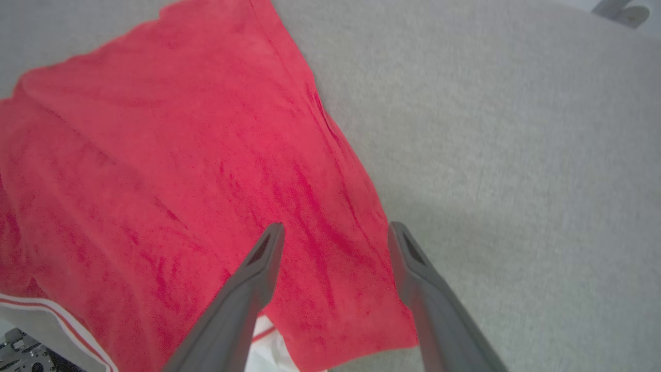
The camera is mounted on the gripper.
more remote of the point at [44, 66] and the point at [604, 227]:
The point at [44, 66].
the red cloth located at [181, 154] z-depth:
20.6 cm.
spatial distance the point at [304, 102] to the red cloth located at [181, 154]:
11.0 cm.
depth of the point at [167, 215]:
19.9 cm.
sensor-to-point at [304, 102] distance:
21.5 cm.
